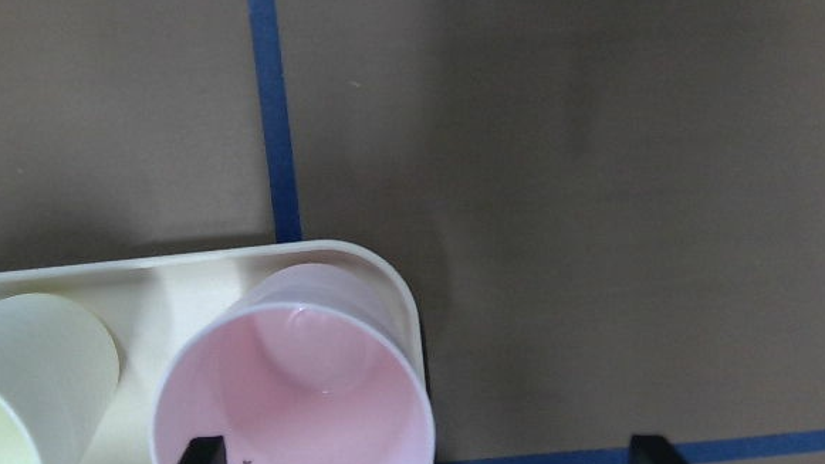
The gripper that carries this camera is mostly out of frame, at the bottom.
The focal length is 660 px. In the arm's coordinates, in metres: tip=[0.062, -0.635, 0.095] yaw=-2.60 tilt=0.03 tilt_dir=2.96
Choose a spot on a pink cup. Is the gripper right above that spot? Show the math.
Pink cup: pixel (308, 386)
Spot straight below the gripper: (424, 398)
Error right in the image ≈ -0.041 m
Error up in the image ≈ -0.024 m
Image right, in the arm's axes = (cos(yaw), sin(yaw)) = (cos(-2.60), sin(-2.60)) = (-0.857, -0.516)
Image up, in the arm's axes = (-sin(yaw), cos(yaw)) = (0.516, -0.857)
Move = error right × image right + error up × image up = -0.041 × (-0.857, -0.516) + (-0.024) × (0.516, -0.857) = (0.023, 0.042) m
New position = tip + move = (0.062, -0.635) + (0.023, 0.042) = (0.085, -0.593) m
Distance to move = √(0.023² + 0.042²) = 0.048 m
Lined up (within 0.02 m)? 0.048 ≥ 0.02, so no
